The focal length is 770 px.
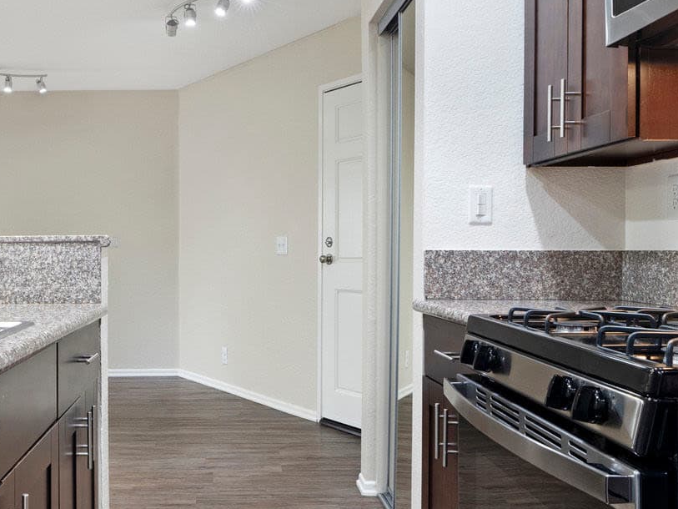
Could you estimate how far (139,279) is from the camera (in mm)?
5871

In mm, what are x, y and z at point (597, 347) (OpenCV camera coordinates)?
(389, 144, 1286)

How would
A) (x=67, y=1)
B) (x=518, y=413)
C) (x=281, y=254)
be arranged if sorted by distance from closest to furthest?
(x=518, y=413) → (x=67, y=1) → (x=281, y=254)

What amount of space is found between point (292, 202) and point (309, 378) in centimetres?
106

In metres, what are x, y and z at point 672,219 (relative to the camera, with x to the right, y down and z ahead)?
(0.84, -0.09, 2.17)

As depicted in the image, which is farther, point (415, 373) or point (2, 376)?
point (415, 373)

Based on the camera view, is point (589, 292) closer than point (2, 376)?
No

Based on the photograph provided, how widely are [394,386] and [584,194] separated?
1054 millimetres

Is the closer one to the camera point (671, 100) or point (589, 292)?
point (671, 100)

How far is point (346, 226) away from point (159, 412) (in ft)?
5.28

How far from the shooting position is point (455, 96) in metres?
2.27

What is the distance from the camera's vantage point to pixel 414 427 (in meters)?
2.35

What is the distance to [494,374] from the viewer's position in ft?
5.26

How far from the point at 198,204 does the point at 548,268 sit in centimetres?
379

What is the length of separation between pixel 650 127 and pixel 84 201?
4.87 m

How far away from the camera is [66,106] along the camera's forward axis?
19.2 ft

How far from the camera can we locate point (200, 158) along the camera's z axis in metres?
5.67

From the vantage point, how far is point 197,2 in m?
3.90

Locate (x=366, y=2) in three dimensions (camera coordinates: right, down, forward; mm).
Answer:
(98, -1038, 3241)

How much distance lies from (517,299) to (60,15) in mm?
2976

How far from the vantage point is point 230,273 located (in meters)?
5.34

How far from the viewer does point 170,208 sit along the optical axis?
19.5 feet

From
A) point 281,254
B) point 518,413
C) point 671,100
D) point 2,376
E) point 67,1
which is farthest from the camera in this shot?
point 281,254
